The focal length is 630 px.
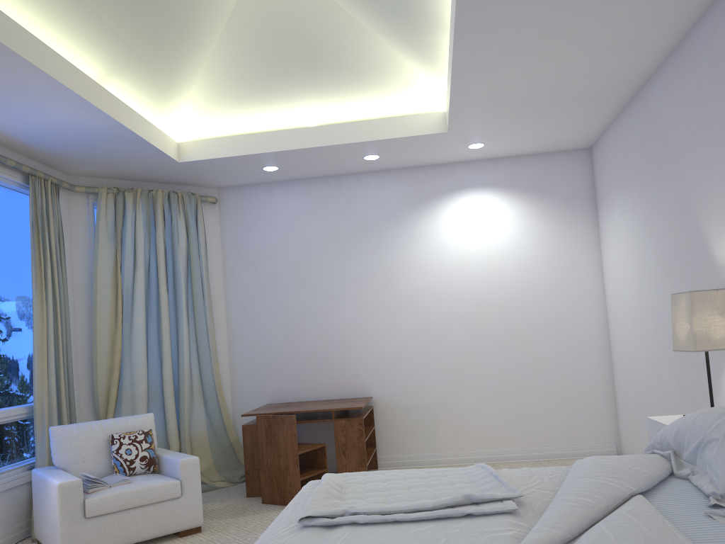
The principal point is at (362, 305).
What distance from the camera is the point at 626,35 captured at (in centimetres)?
315

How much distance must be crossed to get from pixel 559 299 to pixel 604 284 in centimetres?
37

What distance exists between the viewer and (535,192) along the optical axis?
5.18m

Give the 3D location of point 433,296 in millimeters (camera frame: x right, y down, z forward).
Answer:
(595, -77, 5239)

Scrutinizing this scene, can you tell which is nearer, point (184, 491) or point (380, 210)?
point (184, 491)

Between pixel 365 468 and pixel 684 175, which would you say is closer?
pixel 684 175

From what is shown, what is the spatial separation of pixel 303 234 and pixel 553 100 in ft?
7.62

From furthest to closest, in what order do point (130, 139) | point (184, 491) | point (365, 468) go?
point (365, 468)
point (130, 139)
point (184, 491)

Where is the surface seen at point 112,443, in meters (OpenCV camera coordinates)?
(-1.53, 0.85, 3.84)

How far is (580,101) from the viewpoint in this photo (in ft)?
13.3

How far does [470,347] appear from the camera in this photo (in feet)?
17.0

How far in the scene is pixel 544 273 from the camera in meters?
5.14

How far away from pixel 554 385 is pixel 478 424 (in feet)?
2.26

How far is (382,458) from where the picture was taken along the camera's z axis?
5.22m

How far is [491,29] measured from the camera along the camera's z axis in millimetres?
2984

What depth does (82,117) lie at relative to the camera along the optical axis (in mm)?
3667

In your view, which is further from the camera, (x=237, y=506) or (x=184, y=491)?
(x=237, y=506)

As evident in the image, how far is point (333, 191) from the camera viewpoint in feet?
17.6

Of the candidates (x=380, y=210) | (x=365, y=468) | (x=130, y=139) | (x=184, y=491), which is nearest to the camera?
(x=184, y=491)

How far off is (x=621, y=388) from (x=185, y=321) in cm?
349

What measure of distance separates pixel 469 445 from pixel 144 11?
12.7 feet

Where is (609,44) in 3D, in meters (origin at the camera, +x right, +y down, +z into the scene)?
(1.28, -1.35, 3.24)

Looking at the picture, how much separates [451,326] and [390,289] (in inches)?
23.4
